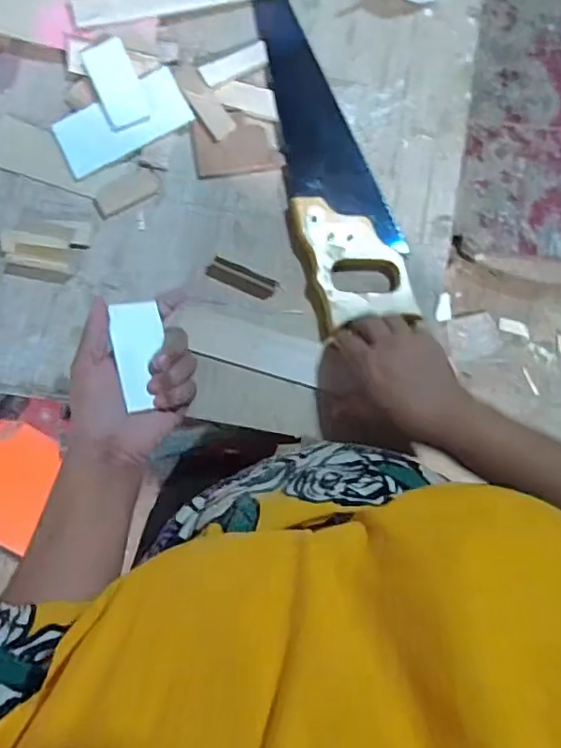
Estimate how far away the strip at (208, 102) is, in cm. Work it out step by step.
Edges: (175, 66), (226, 137)
Actual size ≈ 9.2 cm
Size in the image = sqrt((226 - 175)^2 + (137 - 66)^2) = 87 px
Focal length ≈ 570 px
Distance from the camera = focal length * actual size / size in the image = 570 * 9.2 / 87 = 60.3 cm
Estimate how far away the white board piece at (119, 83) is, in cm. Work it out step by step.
Edges: (97, 44), (135, 124)
Actual size ≈ 9.1 cm
Size in the image = sqrt((135 - 97)^2 + (124 - 44)^2) = 89 px
Distance from the camera = focal length * actual size / size in the image = 570 * 9.1 / 89 = 58.3 cm
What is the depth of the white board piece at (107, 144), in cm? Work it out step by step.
Edges: (62, 154), (182, 93)
Actual size ≈ 14.0 cm
Size in the image = sqrt((182 - 62)^2 + (154 - 93)^2) = 135 px
Distance from the camera = focal length * actual size / size in the image = 570 * 14.0 / 135 = 59.1 cm
